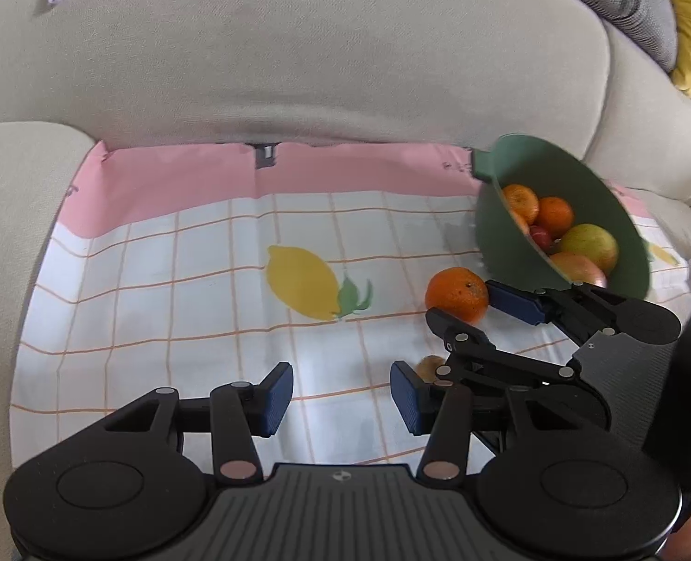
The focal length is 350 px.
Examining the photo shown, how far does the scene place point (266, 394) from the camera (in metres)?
0.106

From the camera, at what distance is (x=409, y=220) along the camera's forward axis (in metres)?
0.307

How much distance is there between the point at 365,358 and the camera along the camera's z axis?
0.235 meters

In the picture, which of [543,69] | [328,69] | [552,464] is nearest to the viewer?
[552,464]

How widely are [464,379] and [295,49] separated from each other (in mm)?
344

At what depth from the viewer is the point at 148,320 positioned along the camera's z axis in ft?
0.716

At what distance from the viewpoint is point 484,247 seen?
27.2 cm

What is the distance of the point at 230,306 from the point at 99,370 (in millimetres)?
108

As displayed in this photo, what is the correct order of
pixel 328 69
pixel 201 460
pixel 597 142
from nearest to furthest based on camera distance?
pixel 201 460, pixel 328 69, pixel 597 142

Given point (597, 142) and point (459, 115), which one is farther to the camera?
point (597, 142)

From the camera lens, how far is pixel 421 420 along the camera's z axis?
0.335 feet

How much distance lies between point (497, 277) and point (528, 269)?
4.3cm

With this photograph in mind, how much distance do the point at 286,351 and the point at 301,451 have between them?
0.068 m

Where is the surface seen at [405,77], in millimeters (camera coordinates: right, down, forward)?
(70, -236, 347)

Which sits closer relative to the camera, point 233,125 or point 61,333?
point 61,333

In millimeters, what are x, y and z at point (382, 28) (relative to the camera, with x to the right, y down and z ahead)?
(41, -276, 304)

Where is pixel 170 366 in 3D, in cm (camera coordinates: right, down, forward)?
(-11.5, 5.6, 20.2)

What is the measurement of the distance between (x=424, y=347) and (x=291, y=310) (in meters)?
0.100

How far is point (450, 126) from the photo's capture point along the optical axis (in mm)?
400

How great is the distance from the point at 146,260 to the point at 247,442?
0.755 ft

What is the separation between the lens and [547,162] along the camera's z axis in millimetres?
309

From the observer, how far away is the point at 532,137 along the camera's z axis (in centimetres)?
28.9

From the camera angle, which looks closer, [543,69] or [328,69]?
[328,69]
